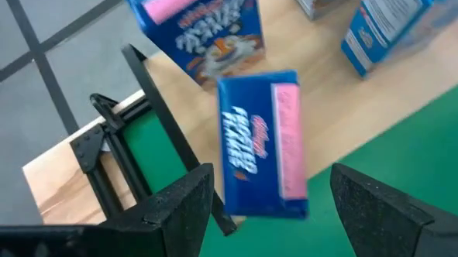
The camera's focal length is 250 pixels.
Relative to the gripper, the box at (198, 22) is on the left.
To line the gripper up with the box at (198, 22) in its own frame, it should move 4.2 cm to the left and 6.5 cm up.
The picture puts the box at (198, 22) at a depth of 15.3 cm.
